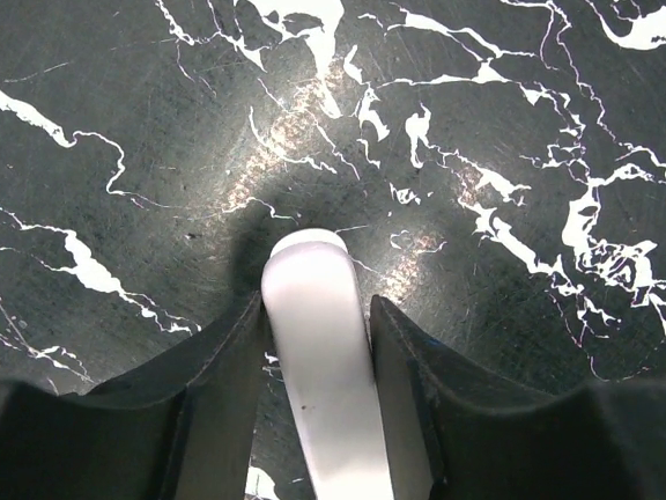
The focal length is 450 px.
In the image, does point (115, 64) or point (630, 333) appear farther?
point (630, 333)

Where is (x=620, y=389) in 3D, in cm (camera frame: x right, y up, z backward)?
(2.2, -1.1, -3.5)

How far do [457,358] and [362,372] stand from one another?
0.049m

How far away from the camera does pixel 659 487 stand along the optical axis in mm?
30

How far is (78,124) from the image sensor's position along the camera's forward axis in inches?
6.46

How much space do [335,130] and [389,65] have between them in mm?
32

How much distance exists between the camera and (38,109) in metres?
0.162

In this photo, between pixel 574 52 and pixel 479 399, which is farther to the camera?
pixel 574 52

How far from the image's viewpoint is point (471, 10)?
17.2cm

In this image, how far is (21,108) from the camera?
0.529ft

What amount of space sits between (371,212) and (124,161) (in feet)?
0.315

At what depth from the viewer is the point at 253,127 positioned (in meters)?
0.170

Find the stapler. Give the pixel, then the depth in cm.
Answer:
(322, 361), 13.3 cm

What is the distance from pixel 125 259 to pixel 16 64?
80 mm

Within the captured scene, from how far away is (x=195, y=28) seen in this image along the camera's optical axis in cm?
16.4

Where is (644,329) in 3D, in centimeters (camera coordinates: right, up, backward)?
(13.5, -3.4, -19.7)

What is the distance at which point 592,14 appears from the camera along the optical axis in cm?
17.7

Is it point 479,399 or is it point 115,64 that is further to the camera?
point 115,64
